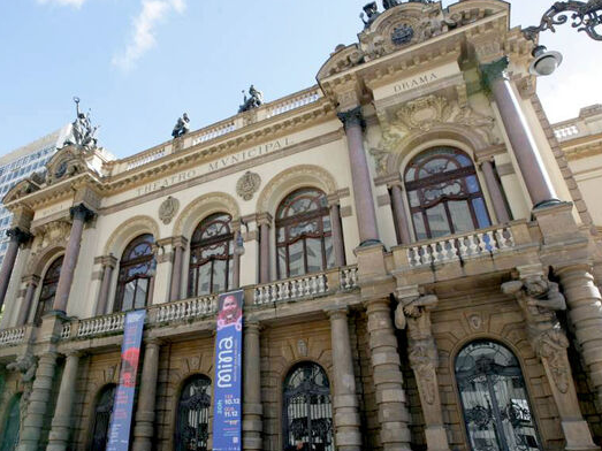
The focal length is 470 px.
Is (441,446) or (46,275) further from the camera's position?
(46,275)

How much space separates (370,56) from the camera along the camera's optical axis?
1695 centimetres

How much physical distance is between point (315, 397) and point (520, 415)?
5130mm

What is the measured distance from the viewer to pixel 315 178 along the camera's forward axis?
17.6 metres

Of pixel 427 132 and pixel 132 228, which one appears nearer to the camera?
pixel 427 132

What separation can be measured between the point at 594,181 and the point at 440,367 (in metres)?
11.7

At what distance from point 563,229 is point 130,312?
13.1 m

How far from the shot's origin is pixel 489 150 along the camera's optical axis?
49.6 feet

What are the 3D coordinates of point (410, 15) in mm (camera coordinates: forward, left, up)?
(17174, -3768, 7383)

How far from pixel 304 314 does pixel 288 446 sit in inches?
145

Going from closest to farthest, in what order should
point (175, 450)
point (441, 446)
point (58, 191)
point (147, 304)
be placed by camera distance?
point (441, 446)
point (175, 450)
point (147, 304)
point (58, 191)

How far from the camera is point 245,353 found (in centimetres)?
1420

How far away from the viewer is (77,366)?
16.7m

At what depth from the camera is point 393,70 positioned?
54.2ft

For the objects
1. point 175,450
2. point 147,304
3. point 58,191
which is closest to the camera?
point 175,450

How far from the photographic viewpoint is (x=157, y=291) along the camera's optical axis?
58.6ft

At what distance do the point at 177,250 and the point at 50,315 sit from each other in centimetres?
558

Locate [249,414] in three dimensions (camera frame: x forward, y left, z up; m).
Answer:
(13.33, 1.49, -5.32)

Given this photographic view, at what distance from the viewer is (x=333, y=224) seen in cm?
1626

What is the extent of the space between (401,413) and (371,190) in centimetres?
663

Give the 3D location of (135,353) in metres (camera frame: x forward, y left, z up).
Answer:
(15.24, 5.51, -4.27)

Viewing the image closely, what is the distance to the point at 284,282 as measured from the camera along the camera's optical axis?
1486cm

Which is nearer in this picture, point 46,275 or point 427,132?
point 427,132
